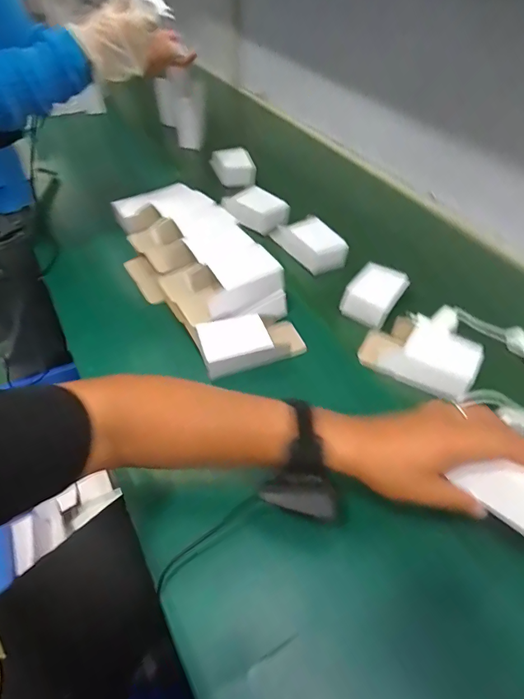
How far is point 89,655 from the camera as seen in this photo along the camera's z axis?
1.863 ft

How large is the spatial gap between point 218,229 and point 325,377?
28.8cm

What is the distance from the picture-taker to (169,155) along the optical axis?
3.770 ft

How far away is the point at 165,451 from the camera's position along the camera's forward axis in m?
0.38

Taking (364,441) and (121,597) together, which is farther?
(121,597)

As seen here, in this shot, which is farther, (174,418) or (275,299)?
(275,299)

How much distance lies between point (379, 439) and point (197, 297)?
0.35m

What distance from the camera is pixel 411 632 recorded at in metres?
0.39

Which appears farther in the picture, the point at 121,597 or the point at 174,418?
the point at 121,597

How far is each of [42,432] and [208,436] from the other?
0.441 ft

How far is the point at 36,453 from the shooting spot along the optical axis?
1.015 feet

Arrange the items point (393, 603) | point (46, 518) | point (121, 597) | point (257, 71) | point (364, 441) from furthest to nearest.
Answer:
point (257, 71), point (46, 518), point (121, 597), point (393, 603), point (364, 441)

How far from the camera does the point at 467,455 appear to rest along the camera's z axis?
1.104 feet

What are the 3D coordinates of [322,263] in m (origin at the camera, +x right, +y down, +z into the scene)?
(0.104, -0.149, 0.732)

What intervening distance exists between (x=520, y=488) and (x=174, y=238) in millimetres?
575

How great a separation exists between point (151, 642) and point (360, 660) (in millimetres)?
357

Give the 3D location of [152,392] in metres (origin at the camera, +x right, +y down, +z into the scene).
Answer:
(-0.096, 0.038, 0.370)

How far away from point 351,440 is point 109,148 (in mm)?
1141

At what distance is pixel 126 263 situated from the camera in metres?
0.76

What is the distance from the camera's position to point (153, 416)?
0.37m

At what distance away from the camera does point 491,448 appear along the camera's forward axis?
331mm

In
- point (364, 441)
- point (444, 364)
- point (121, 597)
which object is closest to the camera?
point (364, 441)

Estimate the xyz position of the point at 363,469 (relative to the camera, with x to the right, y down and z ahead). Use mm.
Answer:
(84, 100, 352)
